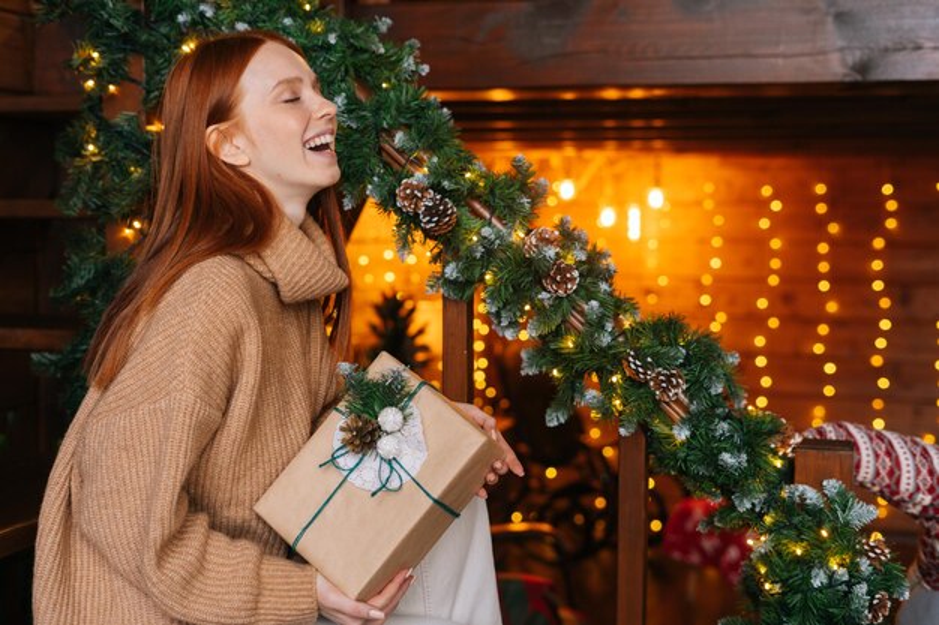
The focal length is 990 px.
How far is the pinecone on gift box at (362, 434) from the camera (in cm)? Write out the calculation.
Opposite edges: (339, 431), (381, 431)
Real size ≈ 5.4 cm
Size in the image = 381 - 339 = 42 px
Depth = focal length × real size / size in the image = 990 × 5.4 / 42 = 127.3 cm
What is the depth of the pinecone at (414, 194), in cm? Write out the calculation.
Opposite edges: (421, 182), (402, 211)
Real size ≈ 6.0 cm
Size in the image = √((421 - 402)² + (211 - 182)²) = 35 px
Depth = focal length × real size / size in the image = 990 × 6.0 / 35 = 169.7 cm
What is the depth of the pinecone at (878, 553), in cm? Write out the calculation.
Opposite edges: (863, 551), (890, 551)
Real size ≈ 4.0 cm
Size in the image = 890 - 863 = 27 px
Depth = focal length × real size / size in the image = 990 × 4.0 / 27 = 146.7 cm
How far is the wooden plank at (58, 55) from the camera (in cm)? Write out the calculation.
Opposite edges: (56, 22), (55, 95)
Real size ≈ 19.0 cm
Size in the image = √((56 - 55)² + (95 - 22)²) = 73 px
Depth = focal length × real size / size in the image = 990 × 19.0 / 73 = 257.7 cm
